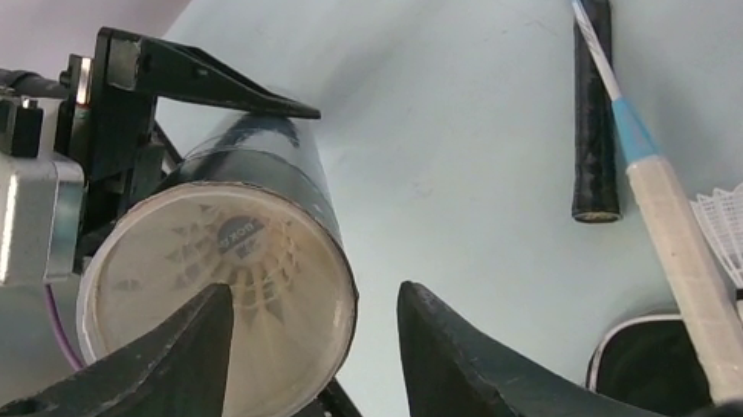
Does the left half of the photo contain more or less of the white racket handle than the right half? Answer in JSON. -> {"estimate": "less"}
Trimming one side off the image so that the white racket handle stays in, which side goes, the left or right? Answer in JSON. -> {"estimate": "left"}
